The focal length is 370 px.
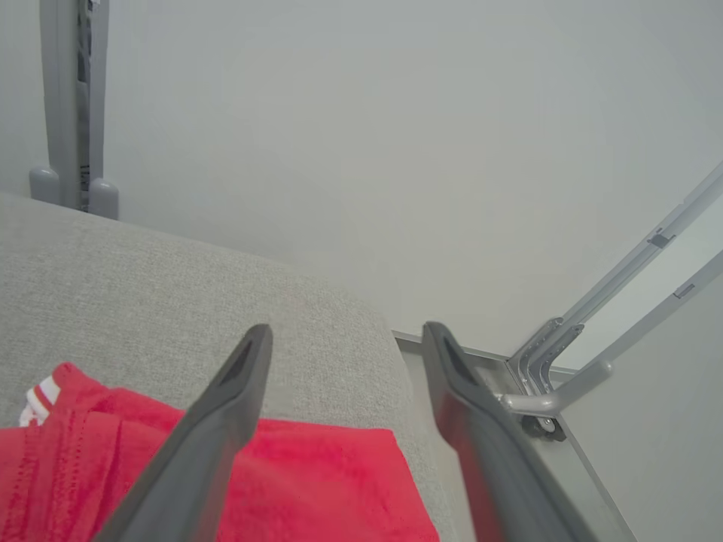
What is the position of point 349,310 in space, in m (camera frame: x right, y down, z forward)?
(-0.012, 0.038, 0.353)

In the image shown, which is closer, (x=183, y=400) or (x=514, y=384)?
(x=183, y=400)

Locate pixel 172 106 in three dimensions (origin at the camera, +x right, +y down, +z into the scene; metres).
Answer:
(-0.251, -0.218, 0.494)

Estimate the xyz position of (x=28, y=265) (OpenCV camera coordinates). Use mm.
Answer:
(-214, -4, 224)

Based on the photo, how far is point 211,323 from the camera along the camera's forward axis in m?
0.26

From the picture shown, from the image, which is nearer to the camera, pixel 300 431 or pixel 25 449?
pixel 25 449

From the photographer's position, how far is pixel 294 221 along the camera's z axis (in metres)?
0.61

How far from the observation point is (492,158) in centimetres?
59.4

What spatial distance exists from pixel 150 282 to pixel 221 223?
1.180ft

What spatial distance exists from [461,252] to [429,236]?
74 mm

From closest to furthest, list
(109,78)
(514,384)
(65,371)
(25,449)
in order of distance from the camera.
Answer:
(25,449), (65,371), (109,78), (514,384)

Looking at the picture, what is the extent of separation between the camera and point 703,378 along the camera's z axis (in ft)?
1.90

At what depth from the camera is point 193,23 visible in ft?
1.47

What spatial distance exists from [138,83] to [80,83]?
7.2 centimetres

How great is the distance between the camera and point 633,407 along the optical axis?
0.66 metres

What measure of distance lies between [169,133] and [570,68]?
21.71 inches

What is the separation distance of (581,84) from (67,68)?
67.3 centimetres

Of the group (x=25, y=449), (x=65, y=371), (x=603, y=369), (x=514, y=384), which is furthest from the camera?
(x=514, y=384)

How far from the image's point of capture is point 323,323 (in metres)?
0.32

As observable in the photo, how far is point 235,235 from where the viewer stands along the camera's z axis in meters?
0.62

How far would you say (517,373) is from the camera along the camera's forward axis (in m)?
0.91

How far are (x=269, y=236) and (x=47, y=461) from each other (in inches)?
20.72

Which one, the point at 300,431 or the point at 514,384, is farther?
the point at 514,384
